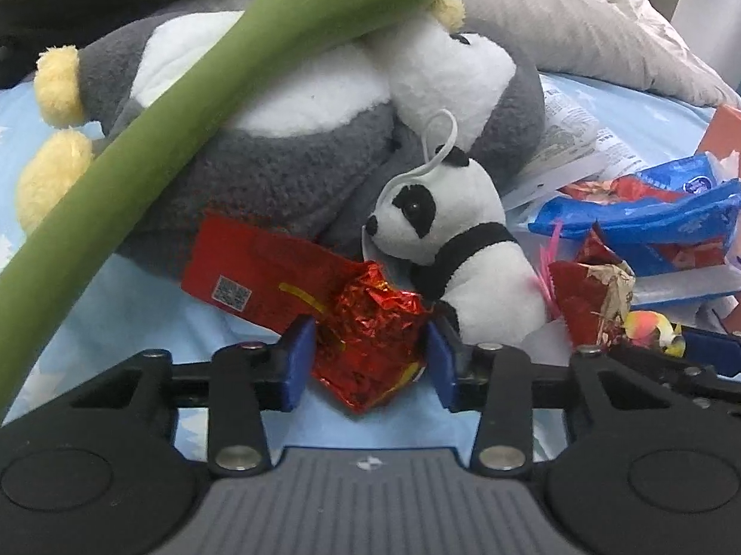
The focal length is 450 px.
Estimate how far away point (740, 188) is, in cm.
18.2
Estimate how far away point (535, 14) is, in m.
0.47
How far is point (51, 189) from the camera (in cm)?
13.5
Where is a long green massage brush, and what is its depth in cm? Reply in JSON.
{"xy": [146, 133], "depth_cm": 14.2}
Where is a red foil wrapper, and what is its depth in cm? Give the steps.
Location: (361, 324)
Endpoints: (325, 308), (415, 378)
Apparent size = sqrt((415 - 325)**2 + (378 - 308)**2) = 114 px
True size ~ 4.2 cm
Depth = focal length * true size / apparent size = 450 * 4.2 / 114 = 16.6 cm
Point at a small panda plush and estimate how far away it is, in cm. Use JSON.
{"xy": [463, 253], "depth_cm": 19.1}
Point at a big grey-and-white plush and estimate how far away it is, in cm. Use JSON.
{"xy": [277, 133], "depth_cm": 17.8}
